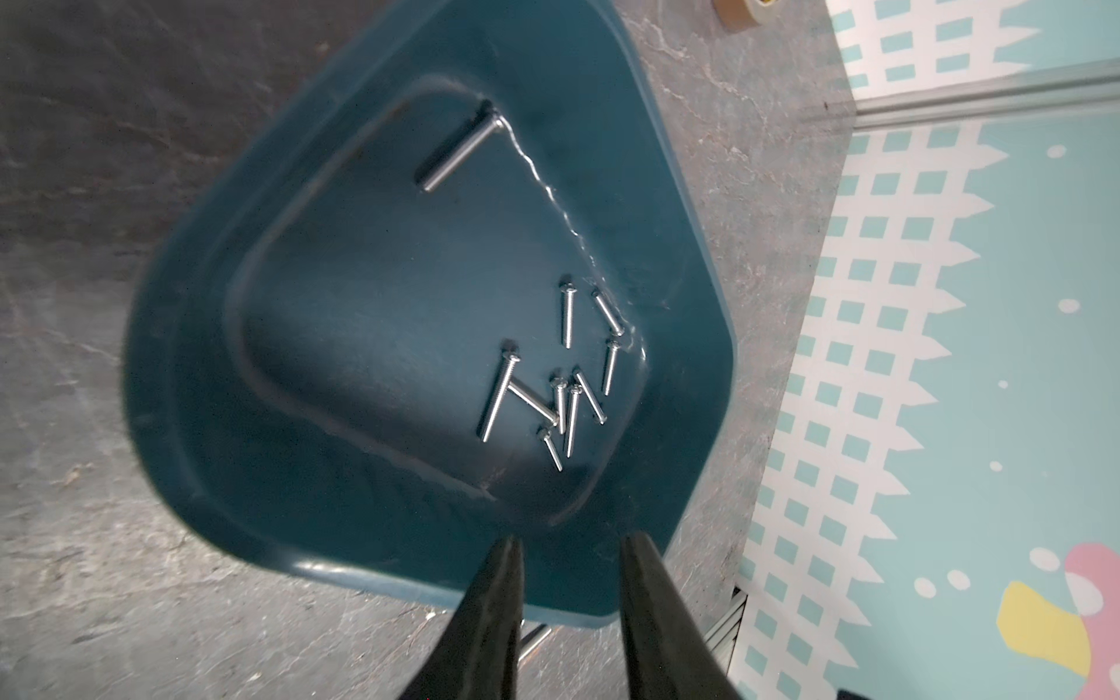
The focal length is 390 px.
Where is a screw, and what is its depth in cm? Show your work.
Pixel: (511, 358)
Edges: (479, 435), (513, 351)
Apparent span = sqrt((513 - 479)^2 + (435 - 351)^2) = 91 px
True span ≈ 4.2 cm
Depth = focal length * true span / apparent span = 390 * 4.2 / 91 = 18.0 cm
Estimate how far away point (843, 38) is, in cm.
47.8
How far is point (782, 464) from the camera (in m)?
0.627
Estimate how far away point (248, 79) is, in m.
0.111
